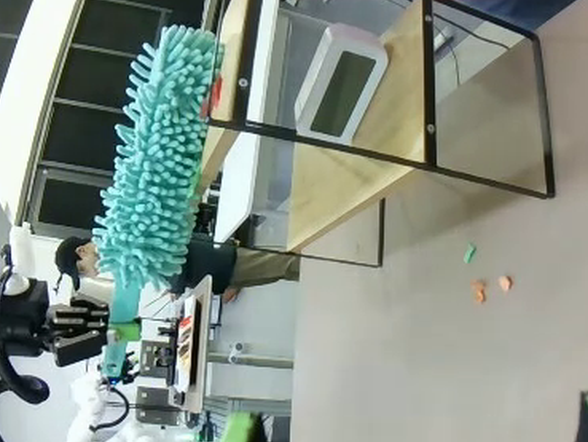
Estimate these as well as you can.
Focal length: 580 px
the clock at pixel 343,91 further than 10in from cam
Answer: yes
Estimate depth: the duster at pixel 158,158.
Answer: 24.1in
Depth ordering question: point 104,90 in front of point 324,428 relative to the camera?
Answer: no
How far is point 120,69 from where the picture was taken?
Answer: 195.4in
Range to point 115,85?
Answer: 194.4in
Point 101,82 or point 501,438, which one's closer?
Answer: point 501,438
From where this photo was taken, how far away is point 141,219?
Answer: 25.3in
